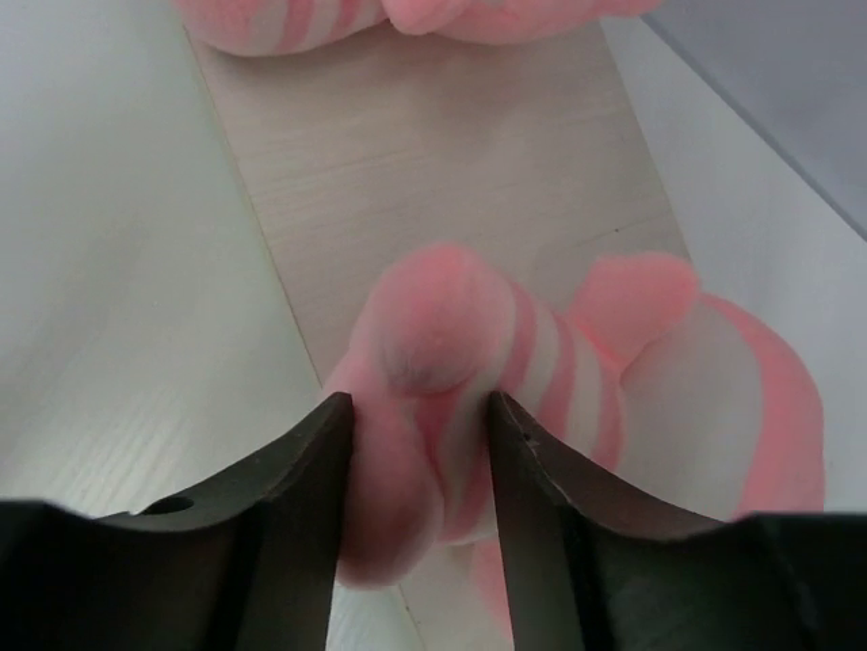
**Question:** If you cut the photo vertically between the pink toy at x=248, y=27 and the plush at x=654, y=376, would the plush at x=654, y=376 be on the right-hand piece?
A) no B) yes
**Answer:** B

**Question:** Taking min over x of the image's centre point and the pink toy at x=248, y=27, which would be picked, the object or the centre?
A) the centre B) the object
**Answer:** B

